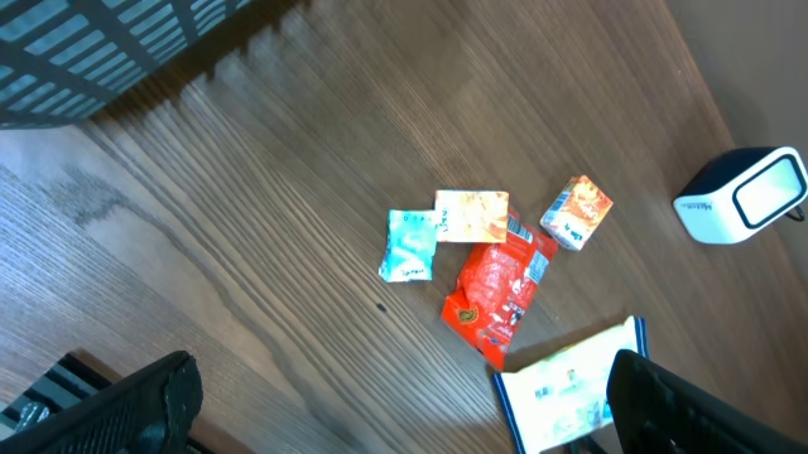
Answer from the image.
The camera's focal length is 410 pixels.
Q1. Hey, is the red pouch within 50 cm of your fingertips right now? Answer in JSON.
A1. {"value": true}

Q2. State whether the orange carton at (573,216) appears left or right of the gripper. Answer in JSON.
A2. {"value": "right"}

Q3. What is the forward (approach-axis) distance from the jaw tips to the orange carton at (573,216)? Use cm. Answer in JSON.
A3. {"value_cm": 35.5}

